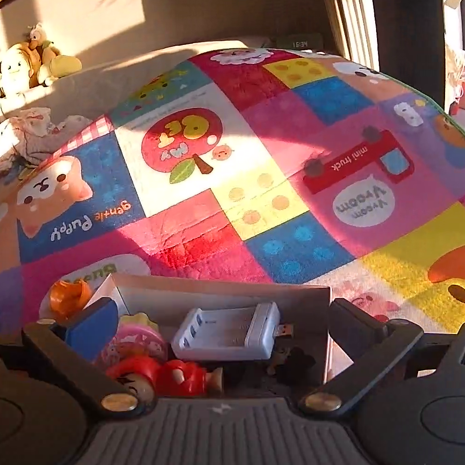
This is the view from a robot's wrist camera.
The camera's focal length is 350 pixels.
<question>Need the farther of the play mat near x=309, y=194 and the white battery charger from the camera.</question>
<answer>play mat</answer>
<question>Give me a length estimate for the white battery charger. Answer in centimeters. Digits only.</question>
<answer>7.8</answer>
